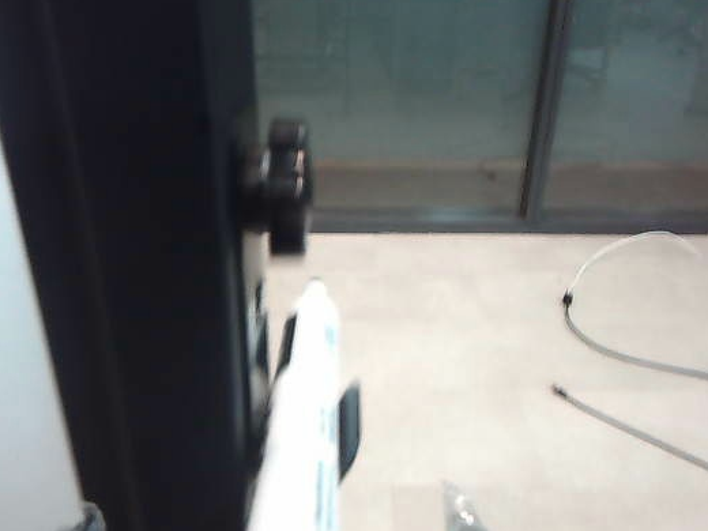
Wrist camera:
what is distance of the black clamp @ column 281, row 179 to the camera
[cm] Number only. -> 9.2
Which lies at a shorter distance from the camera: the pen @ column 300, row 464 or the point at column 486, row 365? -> pen @ column 300, row 464
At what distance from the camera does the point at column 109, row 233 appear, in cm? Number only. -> 8.4
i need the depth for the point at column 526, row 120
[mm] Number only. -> 2050
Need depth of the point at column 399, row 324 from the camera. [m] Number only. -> 1.742
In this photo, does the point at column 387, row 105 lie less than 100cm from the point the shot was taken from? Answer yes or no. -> no
